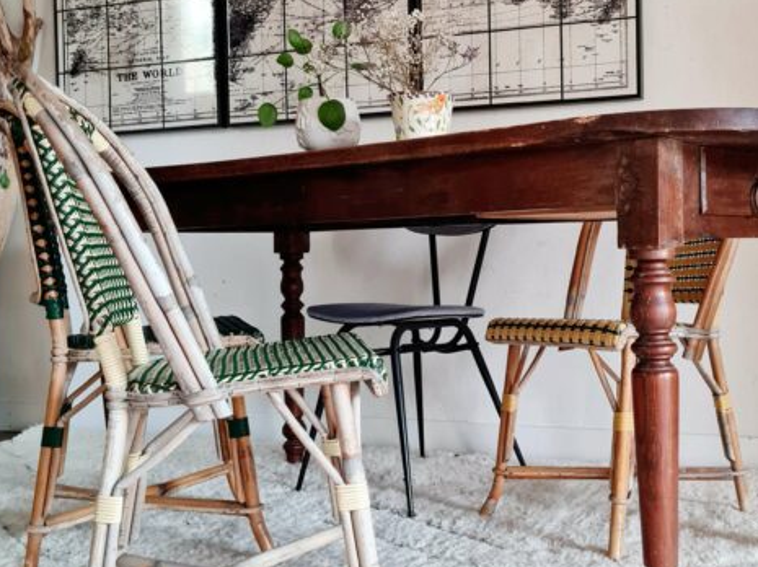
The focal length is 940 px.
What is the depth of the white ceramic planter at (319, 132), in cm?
224.2
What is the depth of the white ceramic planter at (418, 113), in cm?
210.0
